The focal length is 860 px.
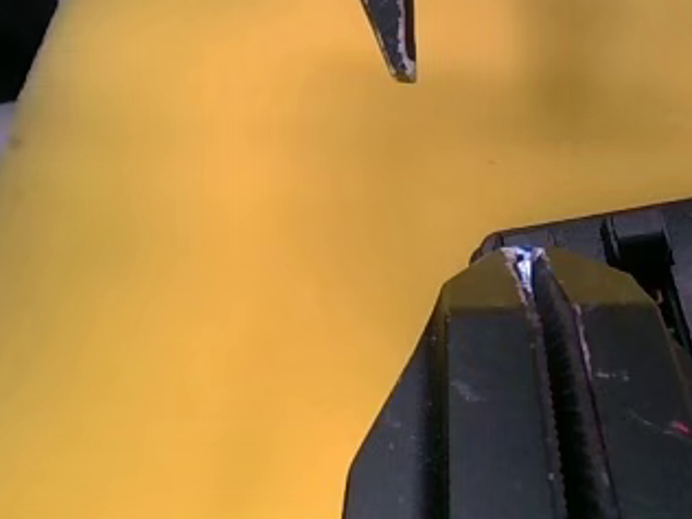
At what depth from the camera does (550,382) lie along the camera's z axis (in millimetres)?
72

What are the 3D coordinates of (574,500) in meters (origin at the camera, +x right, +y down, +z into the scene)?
(0.017, 0.018, 0.065)

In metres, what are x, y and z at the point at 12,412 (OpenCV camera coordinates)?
(-0.053, 0.024, 0.146)

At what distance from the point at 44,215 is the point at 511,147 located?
8.6 centimetres

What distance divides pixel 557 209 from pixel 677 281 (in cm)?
4.0

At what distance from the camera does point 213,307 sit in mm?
148

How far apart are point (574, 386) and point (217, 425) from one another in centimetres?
7.8

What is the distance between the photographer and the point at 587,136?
0.496 ft

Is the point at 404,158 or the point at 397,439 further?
the point at 404,158

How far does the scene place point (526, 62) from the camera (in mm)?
162

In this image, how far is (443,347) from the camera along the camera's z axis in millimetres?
75

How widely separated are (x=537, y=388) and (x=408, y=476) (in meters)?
0.01

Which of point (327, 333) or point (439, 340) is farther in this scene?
point (327, 333)

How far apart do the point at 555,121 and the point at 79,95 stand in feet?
0.31

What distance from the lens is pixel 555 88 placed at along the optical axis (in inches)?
6.20

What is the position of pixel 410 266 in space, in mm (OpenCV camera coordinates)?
(11, 1, 144)

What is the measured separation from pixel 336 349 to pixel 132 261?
0.04 meters

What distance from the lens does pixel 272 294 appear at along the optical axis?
14.7cm

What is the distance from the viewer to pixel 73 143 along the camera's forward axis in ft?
0.56

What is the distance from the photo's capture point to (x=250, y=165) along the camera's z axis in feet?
0.53

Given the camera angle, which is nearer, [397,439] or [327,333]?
[397,439]
